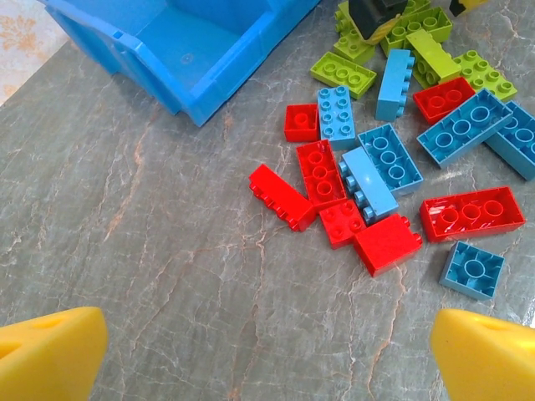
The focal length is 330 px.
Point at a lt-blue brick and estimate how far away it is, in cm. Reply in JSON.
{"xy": [374, 198], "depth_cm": 26.4}
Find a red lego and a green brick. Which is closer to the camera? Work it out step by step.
Red lego: at (487, 212), depth ≈ 24.9 cm
Green brick: at (333, 70), depth ≈ 35.2 cm
Comparison: 24.9 < 35.2
Closer to the camera: red lego
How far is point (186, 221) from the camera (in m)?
0.331
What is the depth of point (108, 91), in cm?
44.1
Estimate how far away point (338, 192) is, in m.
0.293
